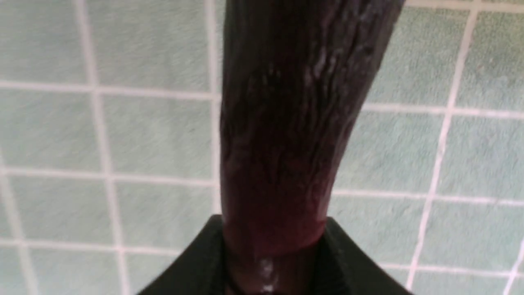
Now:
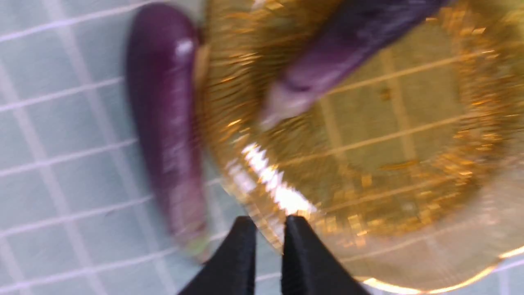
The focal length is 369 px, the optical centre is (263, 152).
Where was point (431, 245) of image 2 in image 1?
out of view
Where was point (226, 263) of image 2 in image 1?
on the gripper
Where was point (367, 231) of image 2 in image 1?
out of view
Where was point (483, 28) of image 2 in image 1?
out of view
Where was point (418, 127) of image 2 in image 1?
out of view
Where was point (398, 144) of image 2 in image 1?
out of view
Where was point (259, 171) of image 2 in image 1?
out of view
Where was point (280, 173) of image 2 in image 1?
out of view
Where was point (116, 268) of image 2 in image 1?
out of view
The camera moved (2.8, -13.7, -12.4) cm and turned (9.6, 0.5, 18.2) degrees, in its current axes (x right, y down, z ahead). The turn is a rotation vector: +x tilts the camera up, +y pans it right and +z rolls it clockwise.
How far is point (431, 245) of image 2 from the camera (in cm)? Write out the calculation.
Match in image 1: out of view, so can't triangulate
Estimated depth ≈ 26.7 cm
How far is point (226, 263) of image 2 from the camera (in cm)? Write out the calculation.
Match in image 1: it moves with the camera, so can't triangulate
Estimated depth ≈ 8.5 cm
